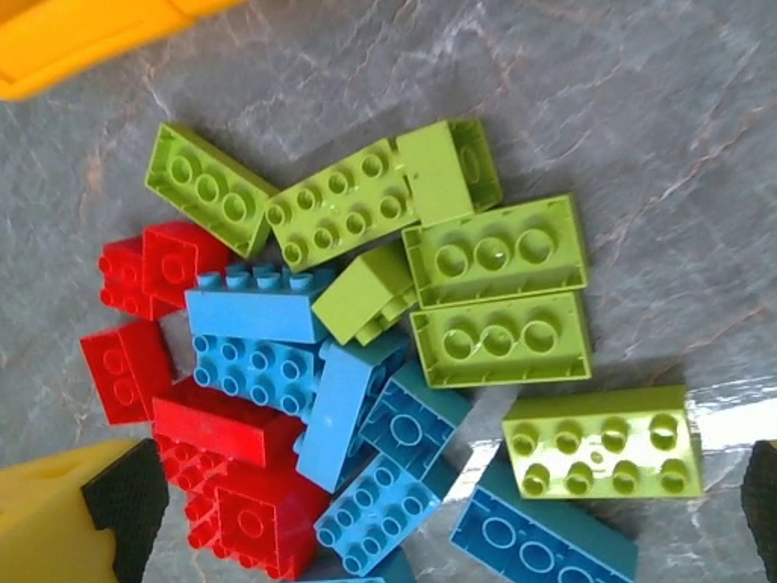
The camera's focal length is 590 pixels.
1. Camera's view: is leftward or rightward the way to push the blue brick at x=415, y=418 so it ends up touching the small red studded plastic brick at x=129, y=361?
leftward
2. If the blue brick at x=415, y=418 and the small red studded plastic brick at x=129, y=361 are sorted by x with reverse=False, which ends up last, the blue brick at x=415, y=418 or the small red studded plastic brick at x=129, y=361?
the blue brick
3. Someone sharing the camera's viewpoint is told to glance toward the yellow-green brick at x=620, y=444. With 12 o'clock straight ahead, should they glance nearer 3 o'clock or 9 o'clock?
3 o'clock
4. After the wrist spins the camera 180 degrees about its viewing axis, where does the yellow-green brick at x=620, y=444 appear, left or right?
left
